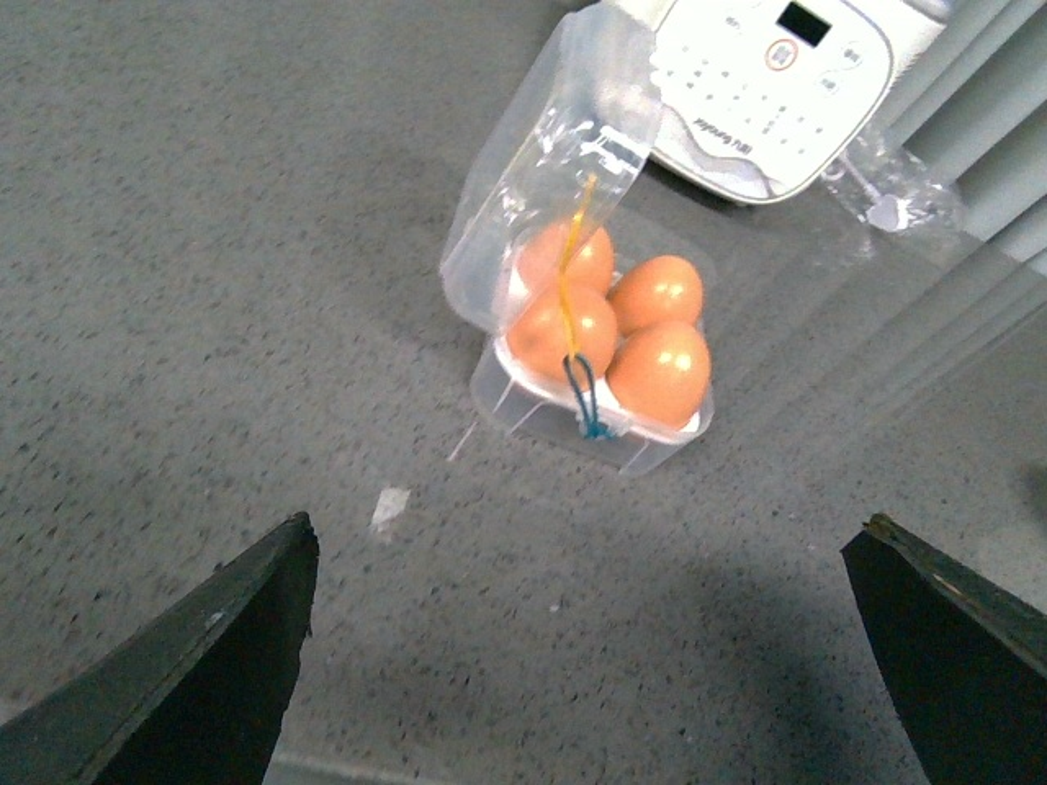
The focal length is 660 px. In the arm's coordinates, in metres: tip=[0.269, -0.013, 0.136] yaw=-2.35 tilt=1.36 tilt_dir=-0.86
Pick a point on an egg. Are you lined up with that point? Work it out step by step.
Egg: pixel (660, 372)
Spot straight below the gripper: (374, 779)
Gap right in the picture ~ 0.072 m
Gap up in the picture ~ 0.134 m
Picture right, in the arm's axes = (cos(yaw), sin(yaw)) = (cos(-2.35), sin(-2.35)) = (-0.703, -0.711)
Picture up, in the arm's axes = (-sin(yaw), cos(yaw)) = (0.711, -0.703)
Move = gap right * picture right + gap up * picture up = 0.072 * (-0.703, -0.711) + 0.134 * (0.711, -0.703) = (0.045, -0.145) m
New position = tip + move = (0.269, -0.013) + (0.045, -0.145) = (0.314, -0.158) m
Distance to move = sqrt(0.045**2 + (-0.145)**2) = 0.152 m
Lined up (within 0.02 m)? 0.152 >= 0.02, so no
